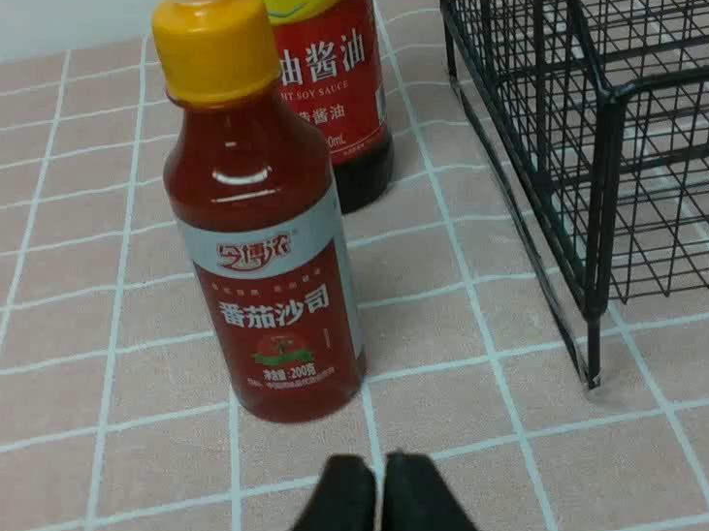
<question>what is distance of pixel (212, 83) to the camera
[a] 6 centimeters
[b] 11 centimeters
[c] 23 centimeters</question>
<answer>[c]</answer>
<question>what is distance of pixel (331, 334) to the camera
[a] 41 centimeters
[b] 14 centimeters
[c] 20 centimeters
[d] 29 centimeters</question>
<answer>[d]</answer>
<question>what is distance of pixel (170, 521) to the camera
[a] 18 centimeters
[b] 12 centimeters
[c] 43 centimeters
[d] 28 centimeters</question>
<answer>[d]</answer>
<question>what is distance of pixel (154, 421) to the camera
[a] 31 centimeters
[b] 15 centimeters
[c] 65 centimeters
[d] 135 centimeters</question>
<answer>[a]</answer>
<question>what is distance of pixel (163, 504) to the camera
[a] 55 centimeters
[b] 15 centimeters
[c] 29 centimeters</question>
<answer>[c]</answer>
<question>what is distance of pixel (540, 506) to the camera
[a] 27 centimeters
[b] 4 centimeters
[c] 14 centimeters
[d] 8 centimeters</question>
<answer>[a]</answer>
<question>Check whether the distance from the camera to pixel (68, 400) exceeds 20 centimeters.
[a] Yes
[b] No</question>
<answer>[a]</answer>
